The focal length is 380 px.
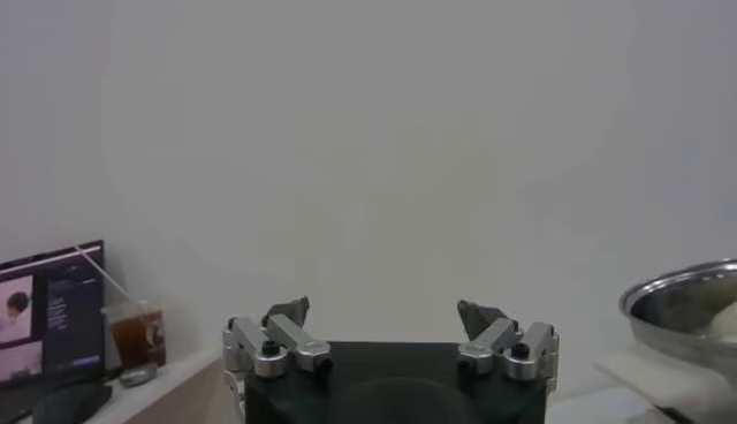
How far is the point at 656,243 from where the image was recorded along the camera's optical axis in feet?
2.03

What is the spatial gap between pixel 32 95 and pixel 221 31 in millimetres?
401

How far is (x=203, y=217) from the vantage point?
701mm

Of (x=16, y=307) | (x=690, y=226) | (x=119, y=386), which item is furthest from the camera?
(x=16, y=307)

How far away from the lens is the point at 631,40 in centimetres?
62.7

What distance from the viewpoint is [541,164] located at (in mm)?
640

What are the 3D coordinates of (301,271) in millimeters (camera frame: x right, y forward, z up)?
(-124, 681, -104)

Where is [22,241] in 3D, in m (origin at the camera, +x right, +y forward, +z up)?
(-0.685, 0.739, -0.055)

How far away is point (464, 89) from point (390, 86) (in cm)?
12.8

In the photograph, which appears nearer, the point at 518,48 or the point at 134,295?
the point at 518,48

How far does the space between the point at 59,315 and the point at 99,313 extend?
7.8 cm

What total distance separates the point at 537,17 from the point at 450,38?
0.15m

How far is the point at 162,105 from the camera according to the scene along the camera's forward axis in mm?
708

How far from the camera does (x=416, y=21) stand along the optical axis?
66.2 centimetres

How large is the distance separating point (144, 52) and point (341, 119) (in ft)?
1.32

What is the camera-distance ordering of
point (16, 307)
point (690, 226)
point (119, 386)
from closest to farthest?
point (119, 386) → point (690, 226) → point (16, 307)

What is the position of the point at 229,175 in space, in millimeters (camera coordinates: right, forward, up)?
(-259, 696, 69)

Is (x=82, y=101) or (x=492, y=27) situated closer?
(x=492, y=27)

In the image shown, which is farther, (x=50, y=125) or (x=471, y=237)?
(x=50, y=125)

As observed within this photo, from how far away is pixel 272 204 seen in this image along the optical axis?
687 mm

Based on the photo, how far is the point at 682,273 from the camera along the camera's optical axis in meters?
0.41

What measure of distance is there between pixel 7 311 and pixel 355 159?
705 millimetres

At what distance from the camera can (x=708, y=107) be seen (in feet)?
2.01
